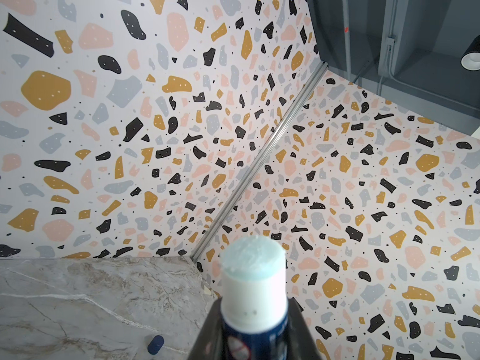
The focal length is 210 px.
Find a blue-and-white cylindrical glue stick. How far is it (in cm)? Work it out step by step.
Pixel: (252, 259)
Edges: (220, 303), (287, 303)
Apparent span = 287 - 220 = 67 px
Physical span ≈ 2.3 cm
Depth = focal length × physical span / apparent span = 210 × 2.3 / 67 = 7.2 cm
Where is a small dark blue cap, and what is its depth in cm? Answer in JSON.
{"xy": [155, 344], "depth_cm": 45.3}
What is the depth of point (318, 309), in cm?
69.9
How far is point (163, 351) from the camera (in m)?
0.47
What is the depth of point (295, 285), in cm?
74.5
